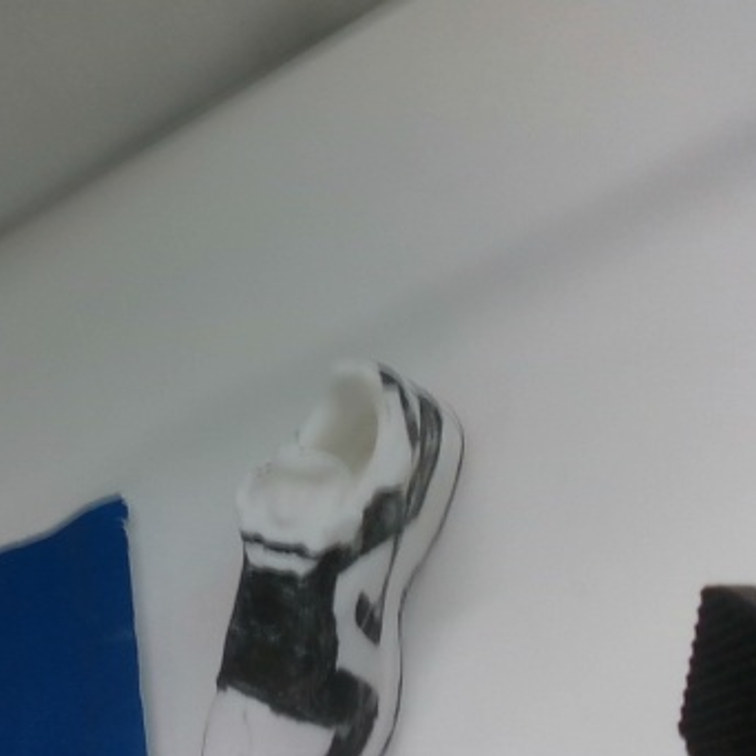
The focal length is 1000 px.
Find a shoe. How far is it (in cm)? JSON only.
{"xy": [328, 586], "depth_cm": 30.3}
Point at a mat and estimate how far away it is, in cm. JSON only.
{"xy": [16, 651], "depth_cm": 42.1}
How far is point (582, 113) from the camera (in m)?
0.41
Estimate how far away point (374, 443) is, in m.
0.32
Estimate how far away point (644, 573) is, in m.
0.31
